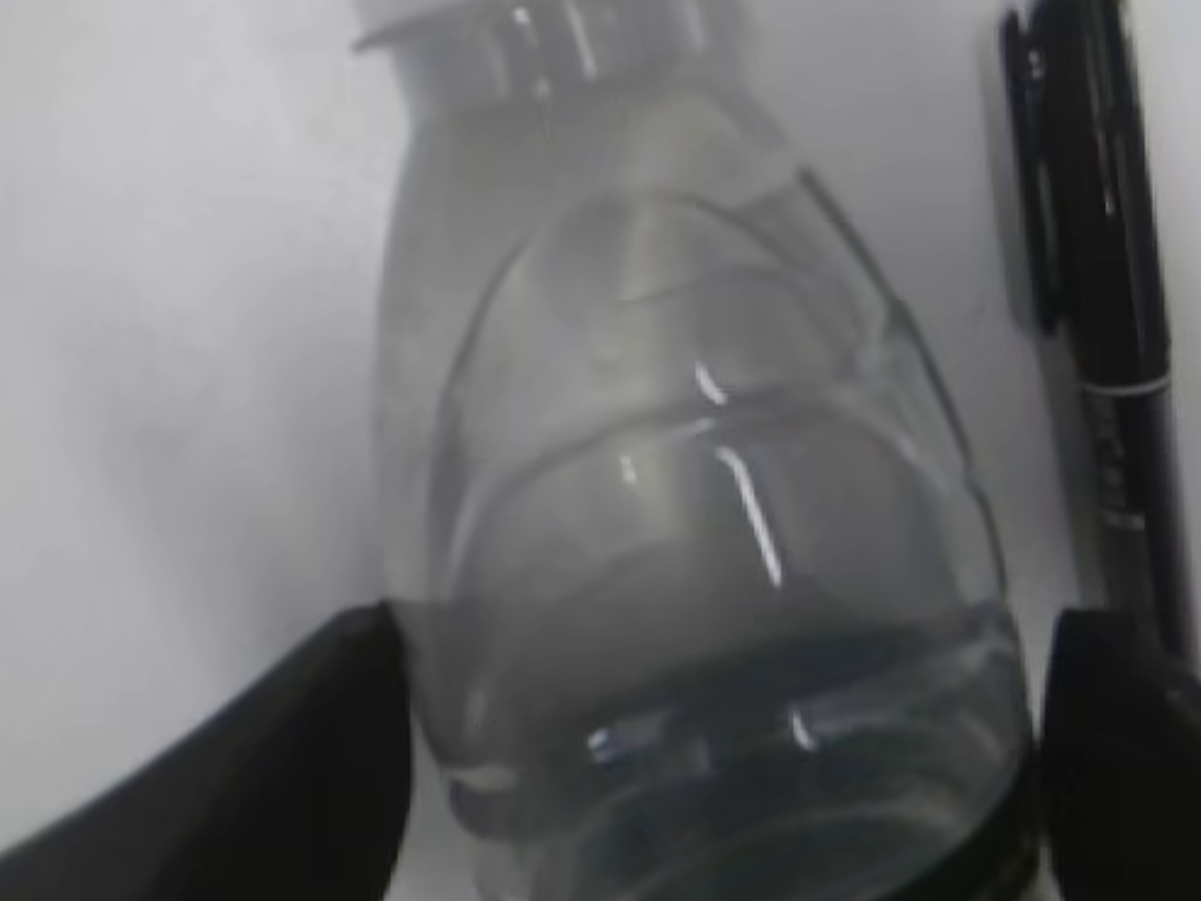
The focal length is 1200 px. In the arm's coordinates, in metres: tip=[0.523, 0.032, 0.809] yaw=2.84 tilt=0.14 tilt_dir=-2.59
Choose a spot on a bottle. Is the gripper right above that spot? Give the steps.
Bottle: at (696, 640)
Where the gripper would land: (723, 731)
Gap right in the image ≈ -0.004 m
Gap up in the image ≈ 0.016 m
Image right, in the arm's axes = (cos(yaw), sin(yaw)) = (cos(2.84), sin(2.84)) = (-0.955, 0.297)
Image up, in the arm's axes = (-sin(yaw), cos(yaw)) = (-0.297, -0.955)
Move = gap right × image right + gap up × image up = -0.004 × (-0.955, 0.297) + 0.016 × (-0.297, -0.955) = (-0.001, -0.016) m
Goal = tip + move = (0.523, 0.032) + (-0.001, -0.016) = (0.522, 0.016) m
Length of the move = √((-0.001)² + (-0.016)²) = 0.016 m
Lined up (within 0.02 m)? 0.016 < 0.02, so yes
